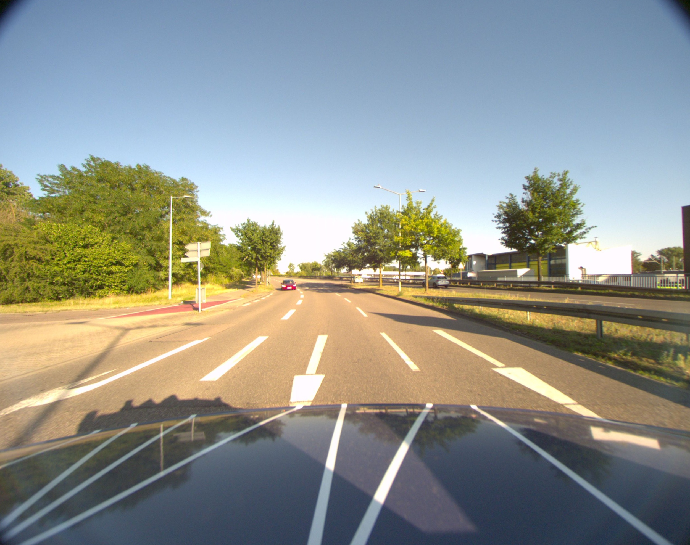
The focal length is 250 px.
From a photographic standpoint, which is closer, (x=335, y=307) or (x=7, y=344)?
(x=7, y=344)

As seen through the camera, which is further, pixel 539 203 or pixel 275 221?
pixel 275 221

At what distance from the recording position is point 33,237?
16941 mm

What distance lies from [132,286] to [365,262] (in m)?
23.5

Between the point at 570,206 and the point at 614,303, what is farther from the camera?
the point at 570,206

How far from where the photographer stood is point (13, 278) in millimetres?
15199

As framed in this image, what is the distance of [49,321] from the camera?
36.4 ft

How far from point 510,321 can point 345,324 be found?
17.1 ft

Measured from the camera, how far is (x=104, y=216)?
25.0 meters

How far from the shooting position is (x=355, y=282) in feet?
166

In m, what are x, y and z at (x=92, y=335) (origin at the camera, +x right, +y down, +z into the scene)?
(-7.86, 1.97, 7.79)

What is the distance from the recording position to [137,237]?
23.5 metres

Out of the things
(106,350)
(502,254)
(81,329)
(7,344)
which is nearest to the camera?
(106,350)

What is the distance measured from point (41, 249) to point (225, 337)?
62.0ft

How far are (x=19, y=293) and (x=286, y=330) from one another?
1967cm

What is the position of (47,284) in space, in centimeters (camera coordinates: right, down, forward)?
(-2024, 81, 1708)

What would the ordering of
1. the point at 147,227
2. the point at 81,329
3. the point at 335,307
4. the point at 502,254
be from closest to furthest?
the point at 81,329 → the point at 335,307 → the point at 147,227 → the point at 502,254

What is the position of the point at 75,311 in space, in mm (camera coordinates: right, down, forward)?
(-15676, 2293, 14566)

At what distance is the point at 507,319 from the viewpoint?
777 centimetres

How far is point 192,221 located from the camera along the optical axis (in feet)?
101

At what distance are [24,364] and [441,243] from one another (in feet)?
62.9

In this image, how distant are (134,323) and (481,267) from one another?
4923 centimetres

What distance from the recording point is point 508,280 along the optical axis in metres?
28.2
